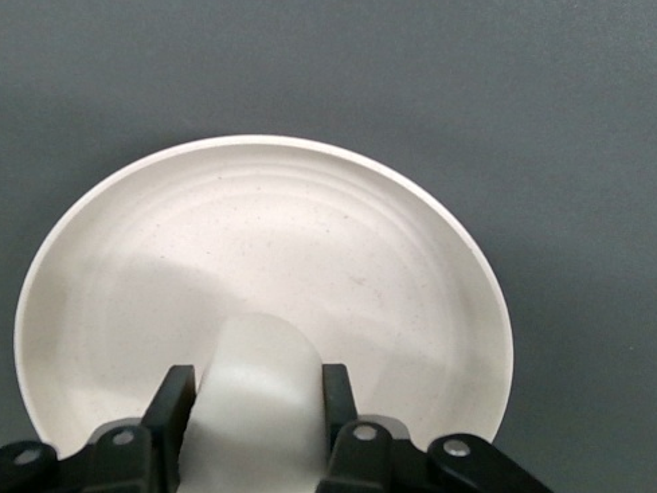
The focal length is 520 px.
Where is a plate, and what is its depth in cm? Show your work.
Position in the image: (304, 233)
Edges: (19, 299), (497, 287)
Size in the image = sqrt((497 - 19)^2 + (299 - 287)^2) = 478 px
Real size: about 18.8 cm
Depth = focal length * real size / size in the image = 520 * 18.8 / 478 = 20.5 cm
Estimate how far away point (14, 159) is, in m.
0.21
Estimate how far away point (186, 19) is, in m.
0.19
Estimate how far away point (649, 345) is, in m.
0.23
